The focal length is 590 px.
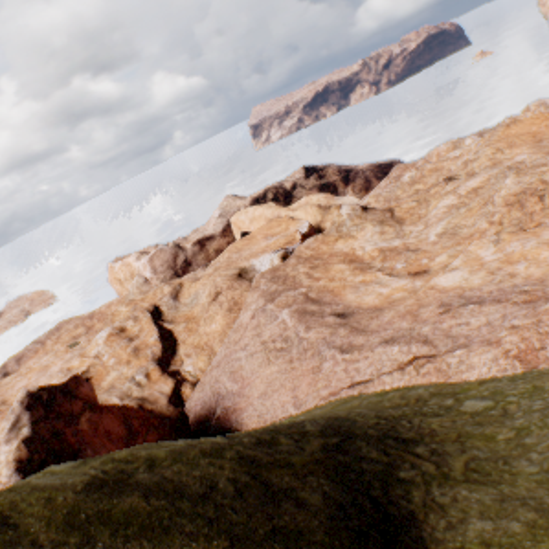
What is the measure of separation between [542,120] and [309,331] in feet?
110

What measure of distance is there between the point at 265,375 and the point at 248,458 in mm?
23291

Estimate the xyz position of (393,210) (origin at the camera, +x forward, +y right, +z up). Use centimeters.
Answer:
(5444, 1062, 606)

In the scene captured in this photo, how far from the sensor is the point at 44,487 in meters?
13.0

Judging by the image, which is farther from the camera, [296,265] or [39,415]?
[296,265]

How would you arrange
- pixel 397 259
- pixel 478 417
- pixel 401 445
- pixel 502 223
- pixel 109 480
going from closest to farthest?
1. pixel 109 480
2. pixel 401 445
3. pixel 478 417
4. pixel 502 223
5. pixel 397 259

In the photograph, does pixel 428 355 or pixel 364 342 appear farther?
pixel 364 342

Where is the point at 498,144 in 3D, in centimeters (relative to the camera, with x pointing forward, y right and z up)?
(5330, 1964, 1180)

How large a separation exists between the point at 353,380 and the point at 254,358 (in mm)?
11235

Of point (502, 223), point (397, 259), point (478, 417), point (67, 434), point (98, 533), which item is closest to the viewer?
point (98, 533)

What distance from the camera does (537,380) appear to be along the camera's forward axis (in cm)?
2311

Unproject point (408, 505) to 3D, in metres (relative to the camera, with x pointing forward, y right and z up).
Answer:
(14.50, 2.95, -5.17)

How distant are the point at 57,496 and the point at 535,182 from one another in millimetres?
35735

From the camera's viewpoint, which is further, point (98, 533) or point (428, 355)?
point (428, 355)

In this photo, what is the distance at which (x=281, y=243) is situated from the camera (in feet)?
215

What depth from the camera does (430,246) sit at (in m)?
43.8

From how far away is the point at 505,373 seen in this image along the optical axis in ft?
83.0

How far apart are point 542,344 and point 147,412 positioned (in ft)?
75.4

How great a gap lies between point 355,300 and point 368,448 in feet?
74.7

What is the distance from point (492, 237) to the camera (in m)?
36.7

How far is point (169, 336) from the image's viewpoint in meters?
53.9

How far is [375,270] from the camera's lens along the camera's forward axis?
43746mm

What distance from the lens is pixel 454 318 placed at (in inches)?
1190
